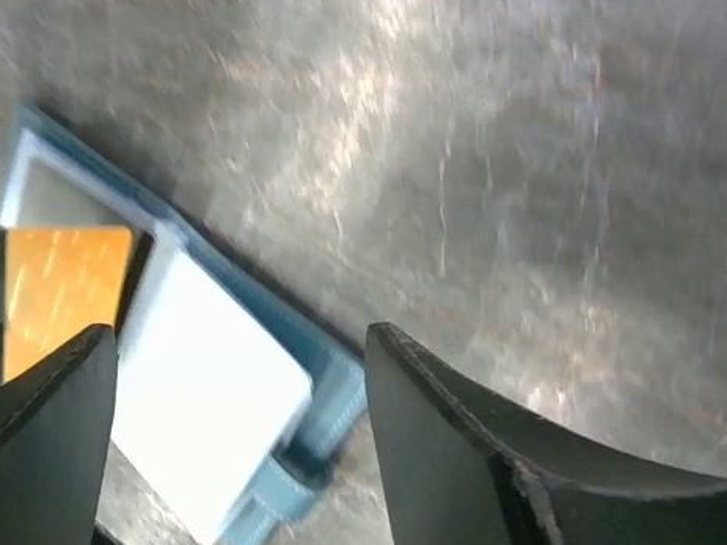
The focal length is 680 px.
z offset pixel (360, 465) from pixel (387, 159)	41 millimeters
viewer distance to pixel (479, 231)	178 millimeters
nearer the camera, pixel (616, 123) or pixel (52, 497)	pixel (52, 497)
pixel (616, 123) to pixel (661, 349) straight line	54 millimeters
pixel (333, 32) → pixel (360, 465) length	133 millimeters
